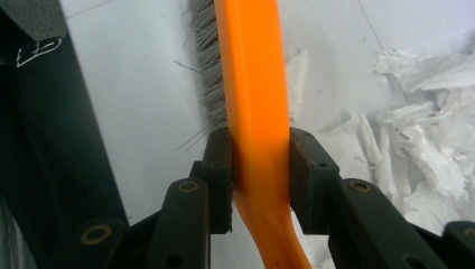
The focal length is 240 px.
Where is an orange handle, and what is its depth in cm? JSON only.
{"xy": [247, 17], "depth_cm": 8.6}
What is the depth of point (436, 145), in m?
0.156
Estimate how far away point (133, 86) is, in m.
0.166
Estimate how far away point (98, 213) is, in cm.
16.1
